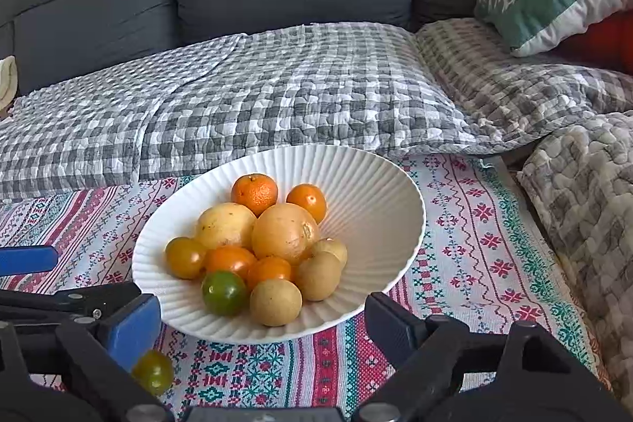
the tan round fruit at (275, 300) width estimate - 1.1 inches
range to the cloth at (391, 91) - 15.6 inches
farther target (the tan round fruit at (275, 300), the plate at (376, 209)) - the plate
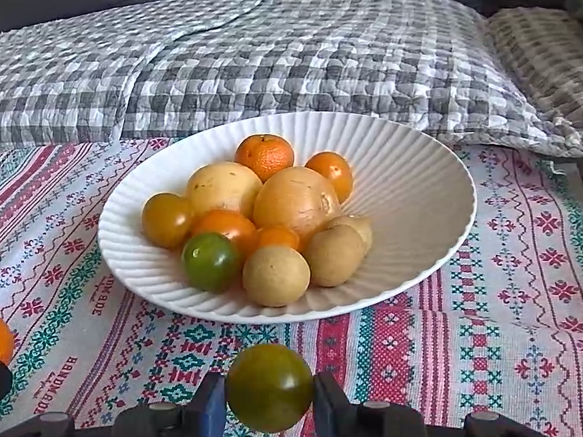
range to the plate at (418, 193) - 11.0 inches
